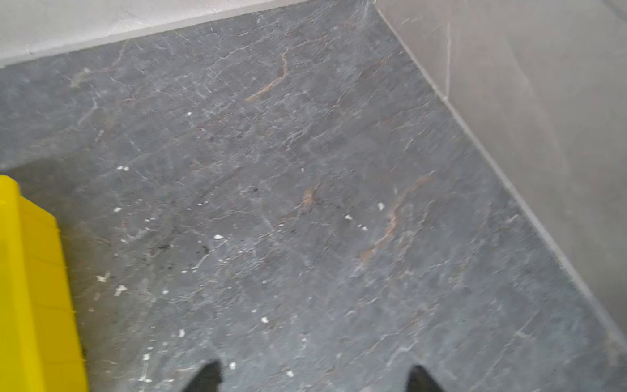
In this image, the depth of the spot at pixel (227, 192) is roughly thirty-eight centimetres.
In this image, the depth of the spot at pixel (481, 188) is roughly forty-two centimetres.
In this image, the depth of the spot at pixel (452, 94) is roughly fifty-one centimetres.
In this image, the depth of the spot at pixel (550, 296) is roughly thirty-seven centimetres.
In this image, the depth of the spot at pixel (86, 81) is roughly forty-two centimetres.
In this image, the depth of the spot at pixel (0, 178) is roughly twenty-eight centimetres.
The estimated depth of the spot at pixel (158, 97) from the camera is forty-three centimetres.
